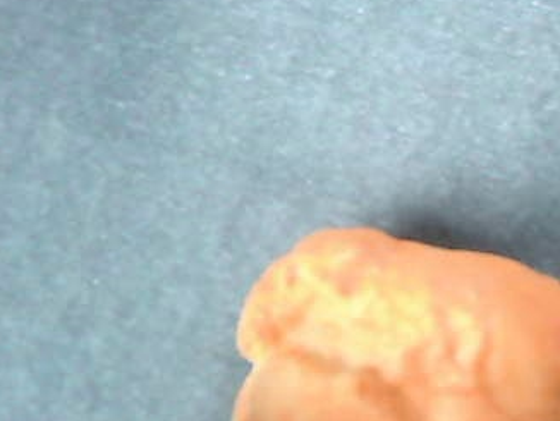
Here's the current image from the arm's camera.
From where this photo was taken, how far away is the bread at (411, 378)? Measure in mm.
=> 92 mm
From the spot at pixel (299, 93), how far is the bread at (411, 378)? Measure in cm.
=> 7.6 cm
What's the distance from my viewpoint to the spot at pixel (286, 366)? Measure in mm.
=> 97 mm
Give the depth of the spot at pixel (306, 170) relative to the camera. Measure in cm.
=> 15.0 cm
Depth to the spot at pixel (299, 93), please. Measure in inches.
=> 6.0 in
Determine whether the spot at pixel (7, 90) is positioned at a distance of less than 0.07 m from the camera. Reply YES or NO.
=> NO
